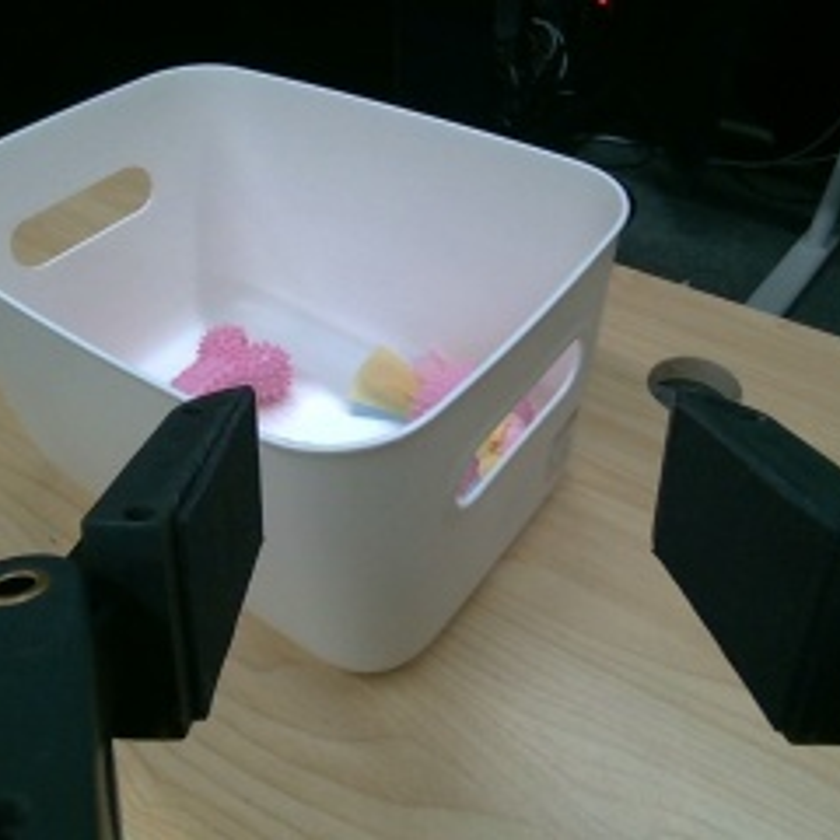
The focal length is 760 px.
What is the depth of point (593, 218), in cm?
30.2
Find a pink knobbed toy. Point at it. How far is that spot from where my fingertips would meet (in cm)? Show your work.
Where the fingertips would meet: pixel (457, 464), depth ≈ 11.2 cm
Pink knobbed toy: pixel (236, 358), depth ≈ 40.1 cm
Forward = object depth - fingertip depth = 40.1 - 11.2 = 28.9 cm
Right of the fingertips ≈ -9.4 cm
Down from the fingertips ≈ -3.8 cm
Distance = √(forward² + right² + down²) = √(28.9² + (-9.4)² + (-3.8)²) = 30.6 cm
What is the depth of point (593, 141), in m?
2.014
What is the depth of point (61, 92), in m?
1.090
